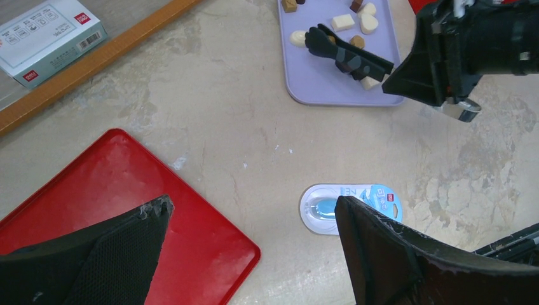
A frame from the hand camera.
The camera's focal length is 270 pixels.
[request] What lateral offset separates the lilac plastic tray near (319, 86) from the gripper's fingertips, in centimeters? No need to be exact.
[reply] 8 right
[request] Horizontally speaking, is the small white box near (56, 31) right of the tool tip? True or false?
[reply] False.
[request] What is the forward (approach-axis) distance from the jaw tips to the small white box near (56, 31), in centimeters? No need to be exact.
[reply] 23
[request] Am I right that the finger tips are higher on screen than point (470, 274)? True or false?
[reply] True.
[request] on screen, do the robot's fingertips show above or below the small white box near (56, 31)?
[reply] Below.
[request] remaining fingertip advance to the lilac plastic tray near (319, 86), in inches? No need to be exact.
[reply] 12
